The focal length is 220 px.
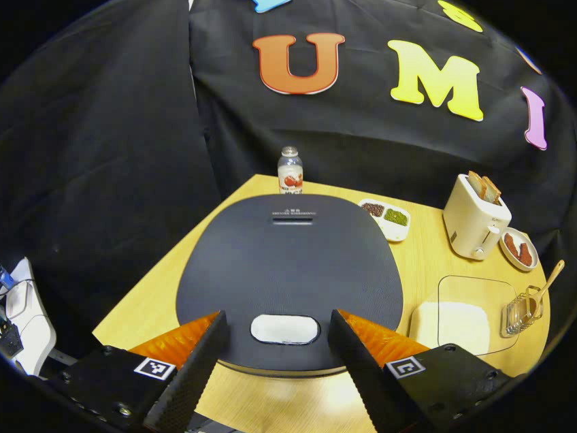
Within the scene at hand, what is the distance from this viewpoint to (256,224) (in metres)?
0.24

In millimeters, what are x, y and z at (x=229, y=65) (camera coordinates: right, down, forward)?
(-206, -626, 581)

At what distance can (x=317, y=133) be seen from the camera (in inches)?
26.14

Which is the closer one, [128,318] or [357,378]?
[357,378]

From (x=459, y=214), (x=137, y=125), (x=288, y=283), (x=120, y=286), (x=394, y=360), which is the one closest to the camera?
(x=394, y=360)

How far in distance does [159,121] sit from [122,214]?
406 mm

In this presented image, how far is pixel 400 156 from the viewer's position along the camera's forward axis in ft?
2.02

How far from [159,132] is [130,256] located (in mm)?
565

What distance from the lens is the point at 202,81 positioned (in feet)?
2.05

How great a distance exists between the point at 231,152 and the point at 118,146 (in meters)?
0.46

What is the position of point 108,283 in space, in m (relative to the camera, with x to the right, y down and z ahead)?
(-0.749, 0.308, 0.629)

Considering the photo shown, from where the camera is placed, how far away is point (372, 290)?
168 mm

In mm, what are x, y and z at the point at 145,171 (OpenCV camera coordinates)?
(-519, -191, 652)

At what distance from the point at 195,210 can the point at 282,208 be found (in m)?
0.76

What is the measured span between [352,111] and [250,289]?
658 mm

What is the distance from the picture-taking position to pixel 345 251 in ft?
0.67

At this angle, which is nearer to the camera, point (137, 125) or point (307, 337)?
point (307, 337)

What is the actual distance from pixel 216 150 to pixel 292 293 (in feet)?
2.75

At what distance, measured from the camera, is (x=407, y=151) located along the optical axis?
0.59m

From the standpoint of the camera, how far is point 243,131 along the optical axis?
751 millimetres

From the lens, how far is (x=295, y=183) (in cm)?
49.7

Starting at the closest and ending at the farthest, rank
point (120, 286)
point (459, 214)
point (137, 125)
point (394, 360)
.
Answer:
point (394, 360)
point (459, 214)
point (137, 125)
point (120, 286)

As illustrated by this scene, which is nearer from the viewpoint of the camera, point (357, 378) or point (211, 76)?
point (357, 378)
